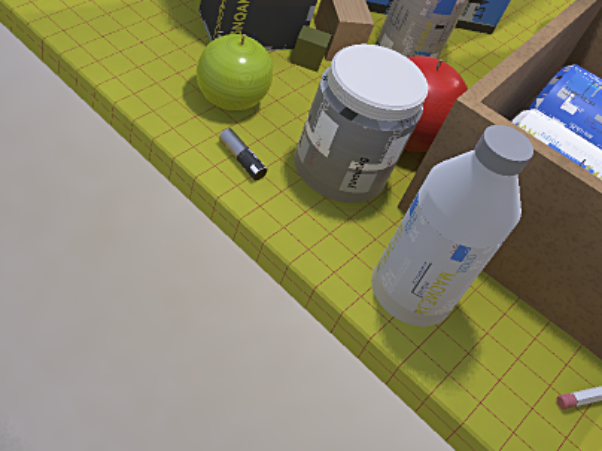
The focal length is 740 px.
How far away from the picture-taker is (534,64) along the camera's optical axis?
62.7 cm

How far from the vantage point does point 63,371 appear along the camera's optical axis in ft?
3.70

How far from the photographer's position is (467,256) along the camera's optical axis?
1.602 ft

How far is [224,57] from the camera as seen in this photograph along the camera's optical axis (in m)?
0.60

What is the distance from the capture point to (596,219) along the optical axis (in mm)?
518

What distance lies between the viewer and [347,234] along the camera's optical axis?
0.59 meters

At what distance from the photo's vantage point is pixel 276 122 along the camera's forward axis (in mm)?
649

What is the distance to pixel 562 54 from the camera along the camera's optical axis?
72.7 cm

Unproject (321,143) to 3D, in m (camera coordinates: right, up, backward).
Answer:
(0.015, 0.063, -0.569)

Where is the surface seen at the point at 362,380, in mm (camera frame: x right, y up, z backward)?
(98, -253, -1268)

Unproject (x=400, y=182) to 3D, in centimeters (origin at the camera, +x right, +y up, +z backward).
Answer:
(8.3, 3.7, -64.1)

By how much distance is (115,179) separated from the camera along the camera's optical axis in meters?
1.39
